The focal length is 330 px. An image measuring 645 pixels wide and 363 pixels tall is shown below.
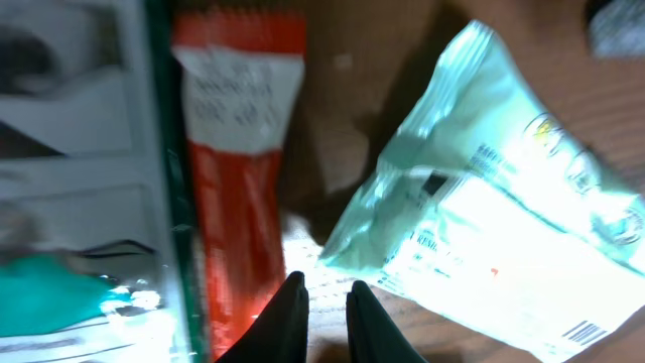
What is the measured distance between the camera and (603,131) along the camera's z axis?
123 millimetres

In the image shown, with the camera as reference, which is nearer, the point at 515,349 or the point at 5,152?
the point at 5,152

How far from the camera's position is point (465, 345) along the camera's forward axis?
0.475 ft

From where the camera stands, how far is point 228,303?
0.103 meters

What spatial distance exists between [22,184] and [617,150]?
19.2cm

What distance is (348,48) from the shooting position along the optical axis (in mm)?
96

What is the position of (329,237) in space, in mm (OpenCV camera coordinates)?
(1, 19, 115)

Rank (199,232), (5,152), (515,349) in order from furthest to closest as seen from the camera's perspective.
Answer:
(515,349)
(199,232)
(5,152)

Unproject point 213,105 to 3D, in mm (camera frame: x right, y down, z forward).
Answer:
(-28, -19, 80)

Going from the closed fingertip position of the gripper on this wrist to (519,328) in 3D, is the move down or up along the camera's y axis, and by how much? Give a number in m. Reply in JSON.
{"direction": "down", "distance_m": 0.018}

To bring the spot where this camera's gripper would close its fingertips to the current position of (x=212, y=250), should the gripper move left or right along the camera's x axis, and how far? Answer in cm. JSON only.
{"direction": "left", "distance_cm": 3.3}

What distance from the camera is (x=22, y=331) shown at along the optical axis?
0.280 ft

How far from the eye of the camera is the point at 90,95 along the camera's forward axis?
7.5 centimetres

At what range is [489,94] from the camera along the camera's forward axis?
0.090 metres

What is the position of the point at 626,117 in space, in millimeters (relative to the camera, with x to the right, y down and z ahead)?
(114, -24, 123)

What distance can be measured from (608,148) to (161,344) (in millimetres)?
173

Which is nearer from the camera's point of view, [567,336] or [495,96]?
[495,96]

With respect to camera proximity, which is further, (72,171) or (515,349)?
(515,349)

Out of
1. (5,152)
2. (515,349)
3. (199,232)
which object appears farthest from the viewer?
(515,349)

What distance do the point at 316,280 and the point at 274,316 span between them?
0.051 meters

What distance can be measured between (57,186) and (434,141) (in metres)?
0.098

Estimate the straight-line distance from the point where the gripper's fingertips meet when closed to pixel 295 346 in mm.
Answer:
21

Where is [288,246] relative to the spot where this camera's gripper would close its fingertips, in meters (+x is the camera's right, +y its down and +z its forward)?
(-0.012, -0.011, 0.017)

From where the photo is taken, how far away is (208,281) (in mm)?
101

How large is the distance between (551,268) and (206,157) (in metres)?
0.110

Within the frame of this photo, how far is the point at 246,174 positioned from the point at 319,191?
0.029 meters

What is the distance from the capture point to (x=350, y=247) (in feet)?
0.342
